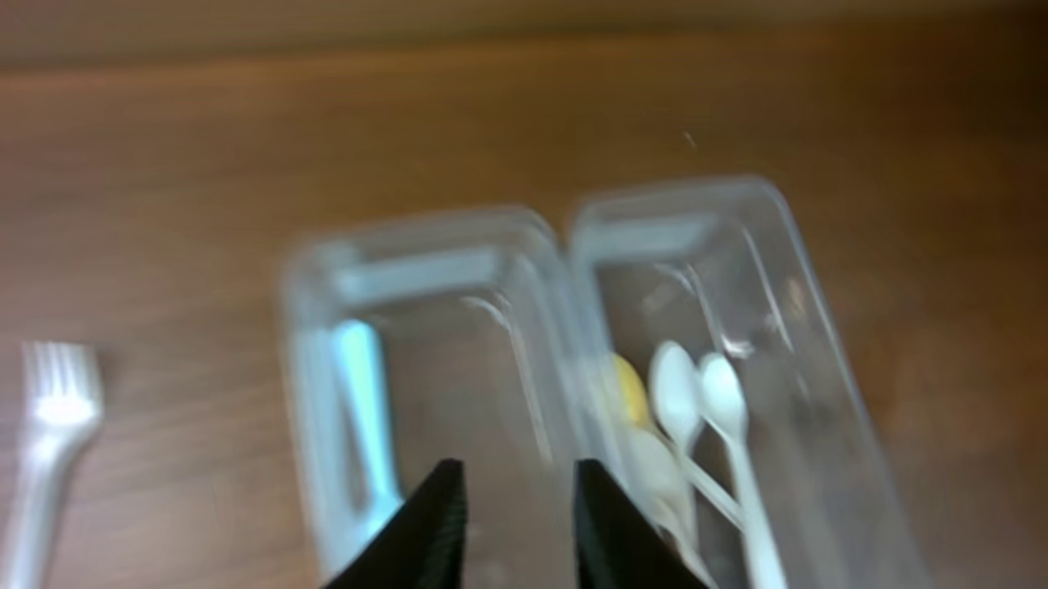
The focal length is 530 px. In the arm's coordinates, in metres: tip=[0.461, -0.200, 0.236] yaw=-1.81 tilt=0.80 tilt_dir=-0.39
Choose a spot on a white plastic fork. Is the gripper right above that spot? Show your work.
White plastic fork: at (63, 386)
Going straight down, the gripper lands at: (458, 478)
Offset right in the picture ~ -0.226 m
Offset up in the picture ~ 0.045 m
Picture right, in the arm's axes = (cos(yaw), sin(yaw)) = (cos(-1.81), sin(-1.81)) = (-0.237, -0.972)
Picture up, in the arm's axes = (-sin(yaw), cos(yaw)) = (0.972, -0.237)
Move = offset right * picture right + offset up * picture up = -0.226 * (-0.237, -0.972) + 0.045 * (0.972, -0.237) = (0.097, 0.209) m
Goal = tip + move = (0.461, -0.200) + (0.097, 0.209) = (0.558, 0.009) m
Length of the move = sqrt(0.097**2 + 0.209**2) = 0.230 m
Lined up (within 0.02 m)? 0.230 >= 0.02, so no
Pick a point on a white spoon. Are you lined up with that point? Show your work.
White spoon: at (722, 391)
Going straight down, the gripper lands at: (458, 478)
Offset right in the picture ~ 0.171 m
Offset up in the picture ~ 0.056 m
Picture right, in the arm's axes = (cos(yaw), sin(yaw)) = (cos(-1.81), sin(-1.81)) = (-0.237, -0.972)
Picture up, in the arm's axes = (-sin(yaw), cos(yaw)) = (0.972, -0.237)
Move = offset right * picture right + offset up * picture up = 0.171 * (-0.237, -0.972) + 0.056 * (0.972, -0.237) = (0.014, -0.179) m
Goal = tip + move = (0.461, -0.200) + (0.014, -0.179) = (0.475, -0.379) m
Length of the move = sqrt(0.014**2 + (-0.179)**2) = 0.180 m
Lined up (within 0.02 m)? 0.180 >= 0.02, so no
